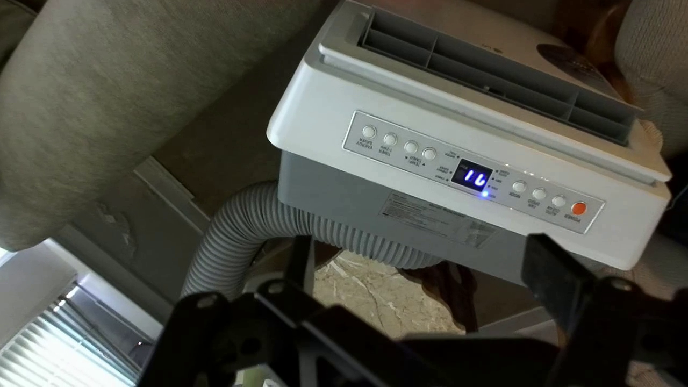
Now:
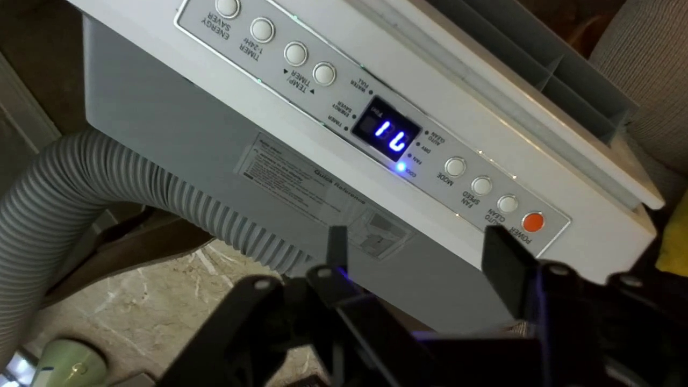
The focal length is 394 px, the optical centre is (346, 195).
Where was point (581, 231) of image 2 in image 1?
[614, 207]
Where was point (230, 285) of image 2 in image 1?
[359, 282]
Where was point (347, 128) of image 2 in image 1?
[447, 179]
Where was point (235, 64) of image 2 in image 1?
[378, 160]
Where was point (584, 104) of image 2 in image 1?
[601, 118]
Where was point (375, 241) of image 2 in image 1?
[474, 238]
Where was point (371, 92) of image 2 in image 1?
[458, 157]
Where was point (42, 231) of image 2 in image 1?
[227, 270]
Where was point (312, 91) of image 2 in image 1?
[423, 164]
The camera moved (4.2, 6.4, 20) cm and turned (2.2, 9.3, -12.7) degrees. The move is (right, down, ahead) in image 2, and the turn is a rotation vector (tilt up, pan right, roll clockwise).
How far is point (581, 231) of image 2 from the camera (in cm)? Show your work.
Same point in image 1: (614, 207)
Lens distortion: small
Corrected for the turn = (614, 207) rotated by (-2.2, -9.3, 12.7) degrees = (521, 267)
Shift in x = 521 - 581 = -60 px
Pixels from centre = 521 - 346 = 175 px
Depth = (focal length · move right - pixels from centre · move ahead) / shift = (394 · 4.2 - 175 · 20) / (-60) = (1654.8 - 3500) / (-60) = -1845.2 / (-60) = 30.8 cm
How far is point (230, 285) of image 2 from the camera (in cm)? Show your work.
Same point in image 1: (359, 282)
Lens distortion: small
Corrected for the turn = (359, 282) rotated by (-2.2, -9.3, 12.7) degrees = (273, 293)
Shift in x = 273 - 230 = 43 px
Pixels from centre = 273 - 346 = -73 px
Depth = (focal length · move right - pixels from centre · move ahead) / shift = (394 · 4.2 - (-73) · 20) / 43 = (1654.8 - (-1460)) / 43 = 3114.8 / 43 = 72.4 cm
